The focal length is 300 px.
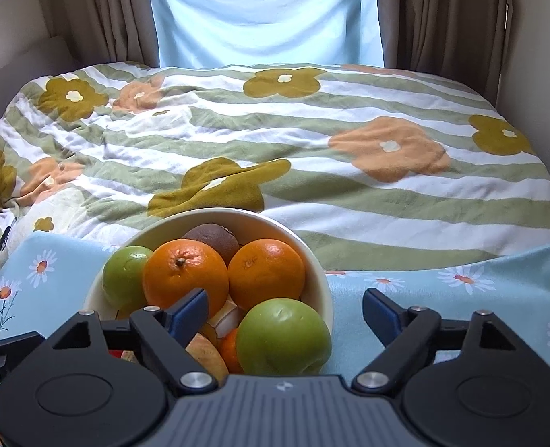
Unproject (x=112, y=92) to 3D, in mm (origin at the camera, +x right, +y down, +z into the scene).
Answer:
(-691, -550, 1045)

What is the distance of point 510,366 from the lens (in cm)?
4.9

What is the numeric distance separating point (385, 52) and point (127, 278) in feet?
4.33

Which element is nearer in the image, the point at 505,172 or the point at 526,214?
the point at 526,214

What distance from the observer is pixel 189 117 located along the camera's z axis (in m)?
0.83

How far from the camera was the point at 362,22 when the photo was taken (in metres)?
1.09

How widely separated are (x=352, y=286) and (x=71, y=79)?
1.36 m

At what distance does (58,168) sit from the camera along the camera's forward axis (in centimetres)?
77.3

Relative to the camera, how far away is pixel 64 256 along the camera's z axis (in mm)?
290

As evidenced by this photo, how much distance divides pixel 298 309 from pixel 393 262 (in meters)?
0.35

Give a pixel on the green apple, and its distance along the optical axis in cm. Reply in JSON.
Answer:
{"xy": [282, 336], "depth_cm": 13.0}

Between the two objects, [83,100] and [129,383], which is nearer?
[129,383]

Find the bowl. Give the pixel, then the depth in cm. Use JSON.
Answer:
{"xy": [323, 292], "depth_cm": 19.9}

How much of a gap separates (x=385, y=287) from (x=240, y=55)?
1384mm

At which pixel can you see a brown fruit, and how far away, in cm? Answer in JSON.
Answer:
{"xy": [211, 235], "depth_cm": 23.7}

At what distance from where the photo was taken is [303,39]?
1.19 m

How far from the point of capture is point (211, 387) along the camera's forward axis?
0.06 m

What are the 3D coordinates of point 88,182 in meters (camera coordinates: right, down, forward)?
(-0.515, -0.113, 0.707)

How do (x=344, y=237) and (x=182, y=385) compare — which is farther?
(x=344, y=237)

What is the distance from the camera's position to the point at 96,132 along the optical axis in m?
0.87
